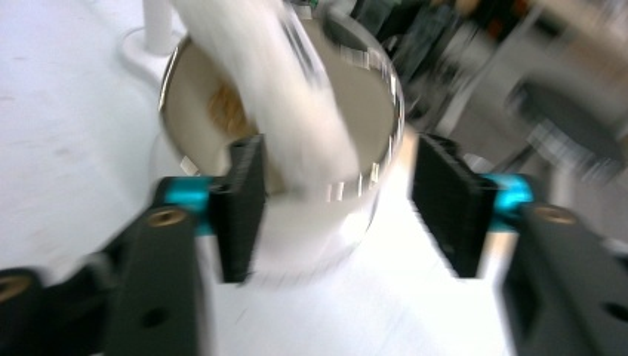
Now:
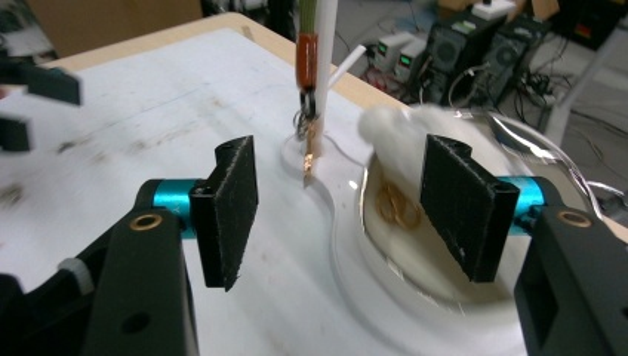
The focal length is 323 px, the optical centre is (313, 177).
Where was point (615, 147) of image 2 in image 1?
[494, 135]
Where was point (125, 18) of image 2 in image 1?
out of view
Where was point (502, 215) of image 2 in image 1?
on the gripper
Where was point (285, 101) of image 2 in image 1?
out of view
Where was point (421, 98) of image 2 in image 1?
hidden
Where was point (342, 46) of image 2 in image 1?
out of view
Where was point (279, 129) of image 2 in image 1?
[130, 19]
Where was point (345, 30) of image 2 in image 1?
out of view
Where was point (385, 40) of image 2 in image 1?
out of view
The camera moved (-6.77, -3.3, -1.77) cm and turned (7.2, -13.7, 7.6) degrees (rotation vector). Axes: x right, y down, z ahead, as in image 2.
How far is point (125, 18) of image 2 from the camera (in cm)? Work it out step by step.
Same point in image 1: out of view, so can't triangulate
Depth ≈ 168.3 cm
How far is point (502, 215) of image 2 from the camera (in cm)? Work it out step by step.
Same point in image 1: it moves with the camera, so can't triangulate
Depth ≈ 7.5 cm
